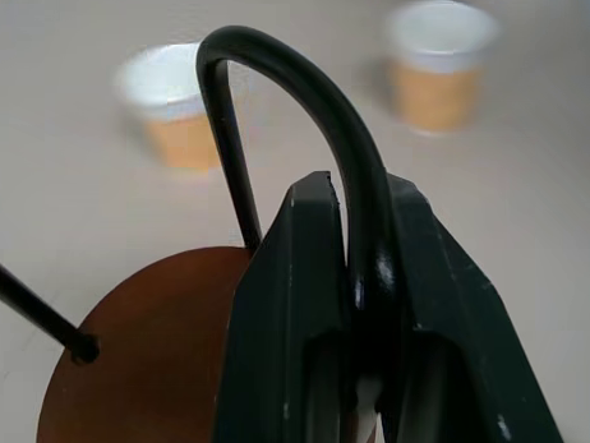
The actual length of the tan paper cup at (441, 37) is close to 10 cm.
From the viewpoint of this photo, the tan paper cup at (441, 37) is 36 cm away.
